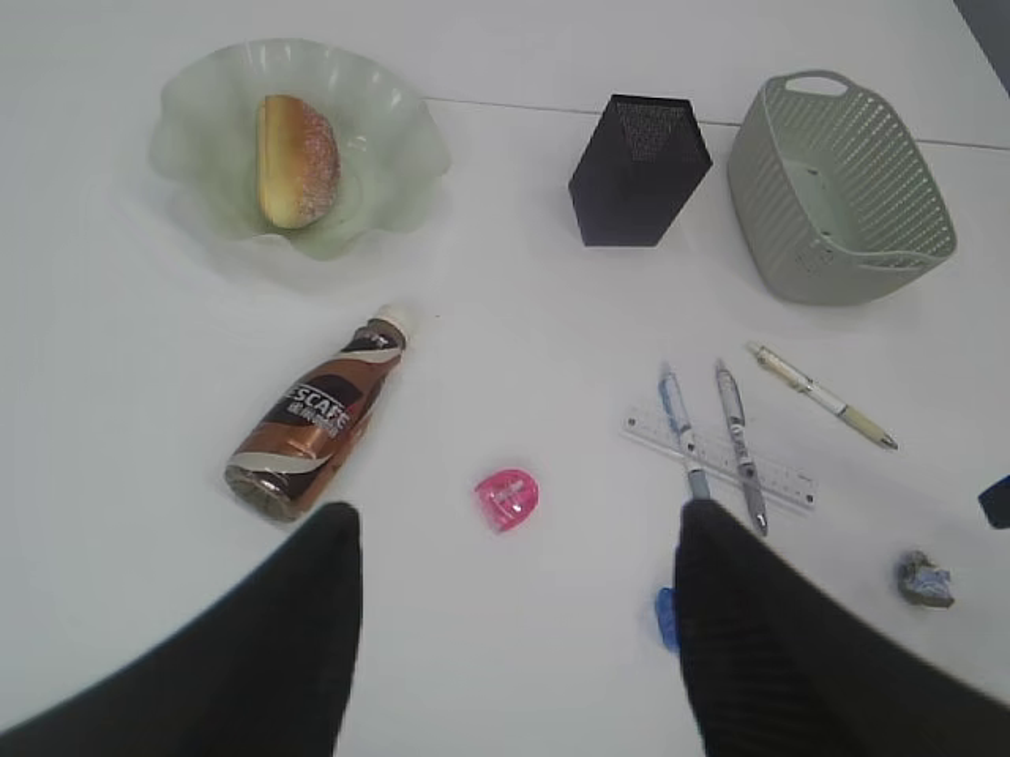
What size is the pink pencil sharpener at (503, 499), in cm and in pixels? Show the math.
Physical size ≈ 4.2 cm
Edge pixels: (482, 514), (534, 480)
Size in the image = √((534 - 482)² + (514 - 480)²) = 62 px
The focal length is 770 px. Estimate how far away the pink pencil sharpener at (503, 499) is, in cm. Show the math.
Distance from the camera = focal length × physical size / size in the image = 770 × 4.2 / 62 = 52.2 cm
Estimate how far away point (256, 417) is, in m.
0.531
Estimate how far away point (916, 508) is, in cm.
63.3
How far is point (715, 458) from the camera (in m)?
0.606
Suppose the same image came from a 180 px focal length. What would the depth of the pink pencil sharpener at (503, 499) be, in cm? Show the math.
Distance from the camera = focal length × physical size / size in the image = 180 × 4.2 / 62 = 12.2 cm
